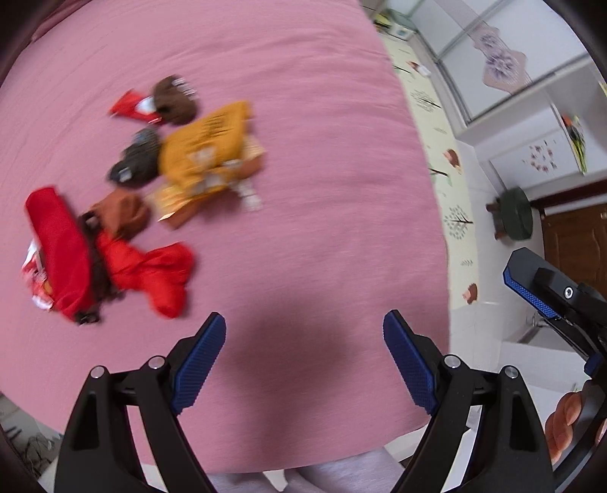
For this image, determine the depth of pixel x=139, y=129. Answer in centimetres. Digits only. 21.5
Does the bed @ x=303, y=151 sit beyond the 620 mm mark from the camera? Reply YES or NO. NO.
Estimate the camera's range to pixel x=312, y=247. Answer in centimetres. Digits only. 25.4
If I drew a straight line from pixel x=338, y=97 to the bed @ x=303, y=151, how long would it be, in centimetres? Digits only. 12.1
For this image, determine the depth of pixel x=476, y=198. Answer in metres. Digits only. 1.067
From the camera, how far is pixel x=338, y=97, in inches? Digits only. 11.3
